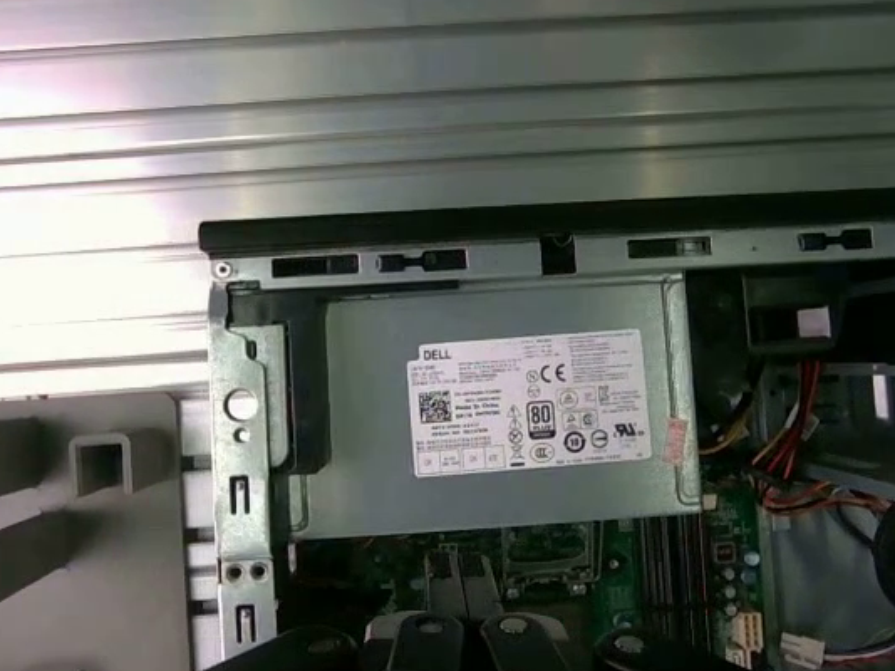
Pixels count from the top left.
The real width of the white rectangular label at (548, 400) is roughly 4.2 cm.
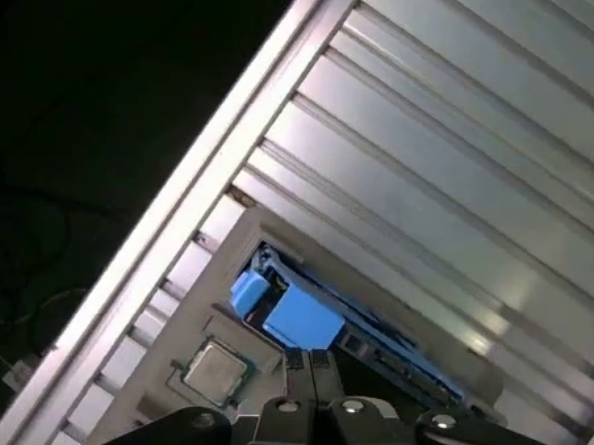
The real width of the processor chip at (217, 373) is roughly 3.7 cm.
